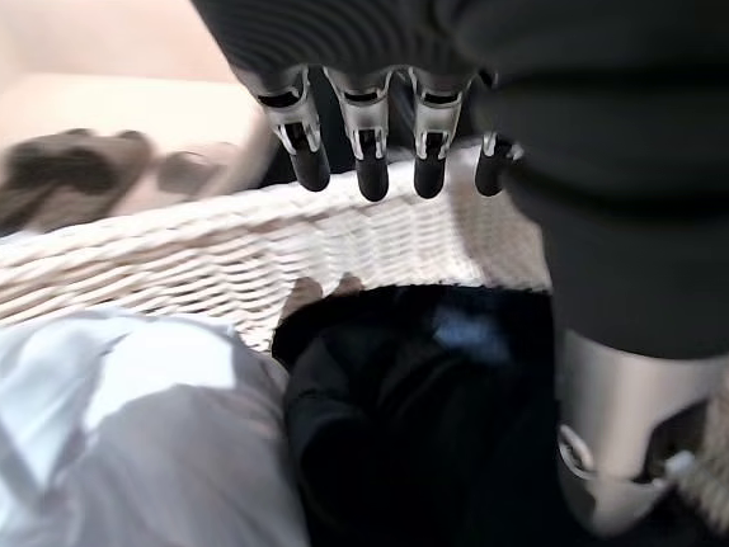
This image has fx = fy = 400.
[INFO] the point at (349, 64) camera depth (inches): 3
[INFO] depth excess of the point at (238, 267) over the point at (577, 260) (inches): 7
[INFO] sensor-to-point at (161, 428) distance (inches): 6
[INFO] camera range to the point at (338, 26) (inches): 3
